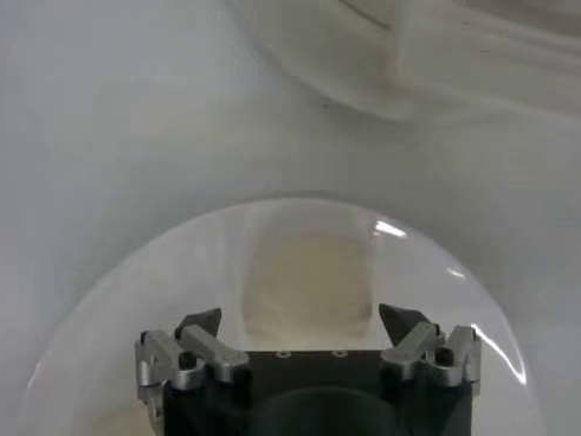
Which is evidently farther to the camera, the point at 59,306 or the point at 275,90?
the point at 275,90

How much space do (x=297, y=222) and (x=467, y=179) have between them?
5.16 inches

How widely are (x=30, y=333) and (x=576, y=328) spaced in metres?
0.368

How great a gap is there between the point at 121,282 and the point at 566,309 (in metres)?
0.303

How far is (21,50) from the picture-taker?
0.792ft

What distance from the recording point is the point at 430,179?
274mm

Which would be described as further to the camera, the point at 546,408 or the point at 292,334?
the point at 546,408

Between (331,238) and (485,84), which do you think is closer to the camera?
(331,238)

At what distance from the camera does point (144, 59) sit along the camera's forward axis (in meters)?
0.252

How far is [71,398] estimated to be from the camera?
0.213 meters

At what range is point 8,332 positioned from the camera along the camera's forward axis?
8.94 inches

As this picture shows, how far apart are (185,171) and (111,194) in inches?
1.88

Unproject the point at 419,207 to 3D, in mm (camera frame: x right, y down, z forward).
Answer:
(89, -7, 271)

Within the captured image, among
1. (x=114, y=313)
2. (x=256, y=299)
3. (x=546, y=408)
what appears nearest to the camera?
(x=114, y=313)

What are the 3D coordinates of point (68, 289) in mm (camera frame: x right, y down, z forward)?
(-136, 44, 234)

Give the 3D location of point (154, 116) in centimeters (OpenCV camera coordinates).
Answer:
(-8.8, -6.5, 25.0)

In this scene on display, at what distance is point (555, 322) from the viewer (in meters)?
0.279

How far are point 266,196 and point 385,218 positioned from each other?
0.253 feet

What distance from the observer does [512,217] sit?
28.1 cm

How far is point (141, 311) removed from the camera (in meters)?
0.224

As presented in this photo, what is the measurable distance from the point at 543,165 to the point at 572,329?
0.121 metres

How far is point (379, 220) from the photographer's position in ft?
0.807

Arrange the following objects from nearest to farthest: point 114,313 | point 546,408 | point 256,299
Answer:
point 114,313
point 256,299
point 546,408
